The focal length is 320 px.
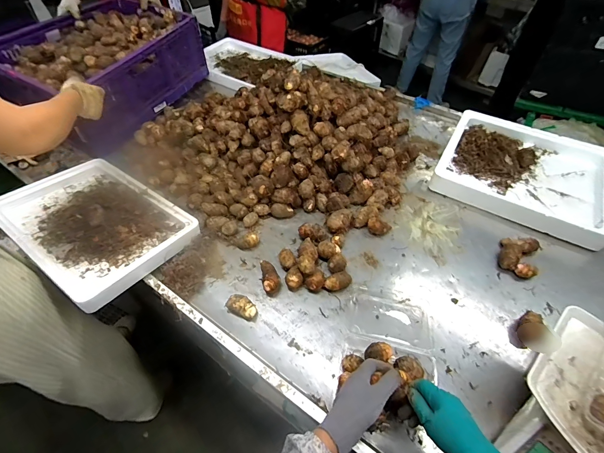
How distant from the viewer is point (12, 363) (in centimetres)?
68.9

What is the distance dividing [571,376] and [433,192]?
1.792 ft

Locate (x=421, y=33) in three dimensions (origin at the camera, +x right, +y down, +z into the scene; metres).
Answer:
(0.894, -1.448, 2.361)

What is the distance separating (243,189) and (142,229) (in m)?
0.292

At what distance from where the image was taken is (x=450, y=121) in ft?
3.801

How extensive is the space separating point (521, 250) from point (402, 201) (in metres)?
0.310

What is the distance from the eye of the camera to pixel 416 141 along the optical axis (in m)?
1.107

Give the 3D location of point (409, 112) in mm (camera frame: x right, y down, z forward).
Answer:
(424, -451, 1243)

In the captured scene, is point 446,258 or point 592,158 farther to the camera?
point 592,158

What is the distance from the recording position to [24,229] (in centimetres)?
76.2

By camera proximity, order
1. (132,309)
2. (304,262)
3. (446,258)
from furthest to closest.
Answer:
(132,309)
(446,258)
(304,262)

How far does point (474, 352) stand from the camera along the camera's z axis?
0.639 m

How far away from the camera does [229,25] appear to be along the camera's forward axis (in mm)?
1838

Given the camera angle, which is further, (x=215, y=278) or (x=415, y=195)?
(x=415, y=195)

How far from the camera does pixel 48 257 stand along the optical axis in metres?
0.697

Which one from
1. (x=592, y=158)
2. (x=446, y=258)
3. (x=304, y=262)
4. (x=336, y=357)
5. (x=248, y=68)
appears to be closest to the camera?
(x=336, y=357)

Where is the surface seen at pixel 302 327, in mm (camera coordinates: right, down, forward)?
(0, 216, 671)

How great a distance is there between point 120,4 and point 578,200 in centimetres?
178.4

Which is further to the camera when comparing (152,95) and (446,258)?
(152,95)

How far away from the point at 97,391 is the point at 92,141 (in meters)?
0.767

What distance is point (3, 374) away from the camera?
694mm

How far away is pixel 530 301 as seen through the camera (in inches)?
28.10

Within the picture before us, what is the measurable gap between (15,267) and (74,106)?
390 mm
